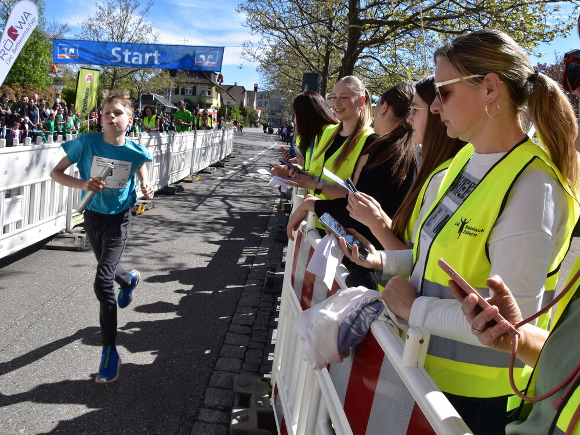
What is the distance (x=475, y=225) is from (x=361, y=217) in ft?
3.38

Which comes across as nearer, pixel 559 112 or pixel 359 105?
pixel 559 112

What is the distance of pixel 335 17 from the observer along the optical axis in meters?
14.1

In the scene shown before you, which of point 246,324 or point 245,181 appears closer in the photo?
point 246,324

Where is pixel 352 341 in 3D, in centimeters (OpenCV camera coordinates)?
(21, 42, 185)

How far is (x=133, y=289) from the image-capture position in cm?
494

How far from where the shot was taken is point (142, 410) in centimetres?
347

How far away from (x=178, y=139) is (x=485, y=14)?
8.18 meters

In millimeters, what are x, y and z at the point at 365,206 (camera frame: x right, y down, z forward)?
(364, -52, 2592)

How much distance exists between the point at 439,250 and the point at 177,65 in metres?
16.4

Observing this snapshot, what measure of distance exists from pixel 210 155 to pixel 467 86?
1907 centimetres

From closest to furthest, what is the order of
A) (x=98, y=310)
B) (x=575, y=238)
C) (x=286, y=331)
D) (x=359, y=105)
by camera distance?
(x=286, y=331), (x=359, y=105), (x=98, y=310), (x=575, y=238)

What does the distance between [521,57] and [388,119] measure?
6.26 ft

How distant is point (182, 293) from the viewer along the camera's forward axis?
5.91 m

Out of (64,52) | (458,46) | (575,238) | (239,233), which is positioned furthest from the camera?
(64,52)

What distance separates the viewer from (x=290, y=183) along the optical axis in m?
3.96

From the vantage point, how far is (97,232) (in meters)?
4.17

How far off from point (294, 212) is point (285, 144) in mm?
48243

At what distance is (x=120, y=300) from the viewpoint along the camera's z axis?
194 inches

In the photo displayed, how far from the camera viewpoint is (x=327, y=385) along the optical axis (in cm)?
213

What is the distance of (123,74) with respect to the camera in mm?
38311

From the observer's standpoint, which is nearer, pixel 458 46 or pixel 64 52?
pixel 458 46

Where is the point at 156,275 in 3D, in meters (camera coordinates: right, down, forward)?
(-1.63, 0.70, 6.48)
